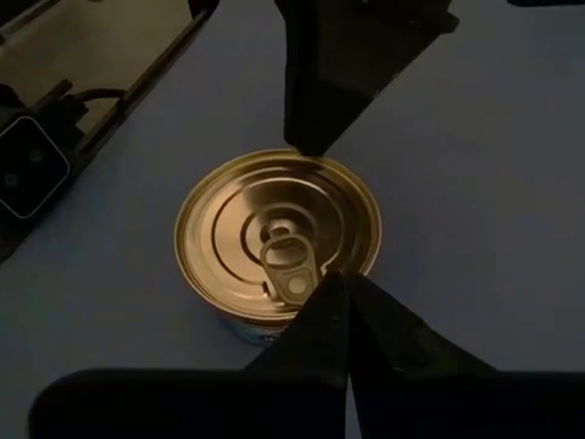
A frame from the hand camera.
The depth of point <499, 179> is 0.232 m.
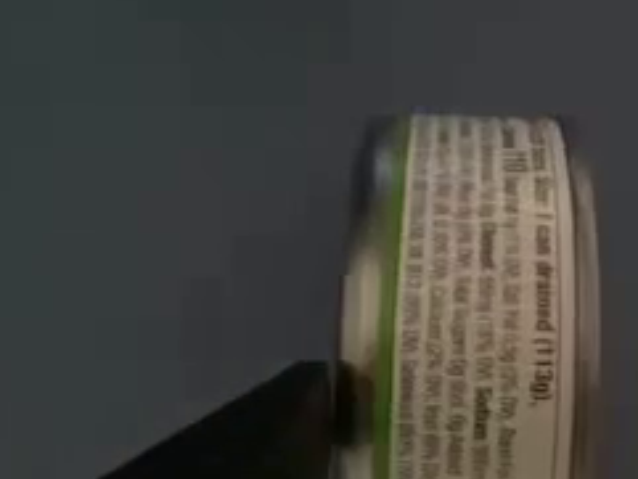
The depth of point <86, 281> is 0.204 m.
